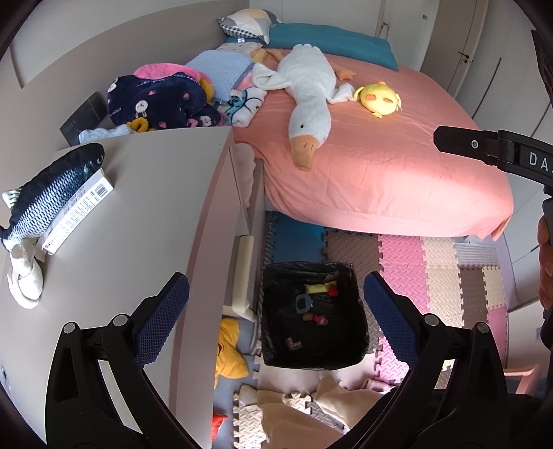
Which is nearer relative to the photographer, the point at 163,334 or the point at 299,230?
the point at 163,334

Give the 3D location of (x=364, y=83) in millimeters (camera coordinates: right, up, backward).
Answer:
(487, 764, -953)

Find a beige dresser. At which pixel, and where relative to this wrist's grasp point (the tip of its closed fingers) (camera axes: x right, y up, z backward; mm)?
[145, 207], offset (-149, 49, -76)

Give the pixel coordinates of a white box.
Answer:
[80, 210]

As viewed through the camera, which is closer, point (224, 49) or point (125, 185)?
point (125, 185)

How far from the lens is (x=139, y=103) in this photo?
15.33 inches

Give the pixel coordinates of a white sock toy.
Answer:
[24, 276]

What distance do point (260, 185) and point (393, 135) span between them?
581 millimetres

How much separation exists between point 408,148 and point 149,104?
886 millimetres

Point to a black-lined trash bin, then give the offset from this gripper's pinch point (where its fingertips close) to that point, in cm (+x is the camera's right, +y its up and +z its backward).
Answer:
(352, 345), offset (28.3, -44.4, -54.3)

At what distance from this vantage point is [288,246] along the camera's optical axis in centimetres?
99.7

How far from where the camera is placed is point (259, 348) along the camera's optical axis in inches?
30.12

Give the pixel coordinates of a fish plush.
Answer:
(52, 190)

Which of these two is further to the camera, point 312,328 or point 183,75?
point 312,328

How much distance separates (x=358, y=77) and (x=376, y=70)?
35.7 cm

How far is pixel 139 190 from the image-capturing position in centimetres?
21.9

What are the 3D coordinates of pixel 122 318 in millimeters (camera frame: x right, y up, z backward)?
(-63, -40, -63)

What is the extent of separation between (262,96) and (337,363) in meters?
1.008

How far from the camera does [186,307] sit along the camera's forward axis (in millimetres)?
168

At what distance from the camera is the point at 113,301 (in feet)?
0.501

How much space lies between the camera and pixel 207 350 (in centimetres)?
22.5

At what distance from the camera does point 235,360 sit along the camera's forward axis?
27.33 inches
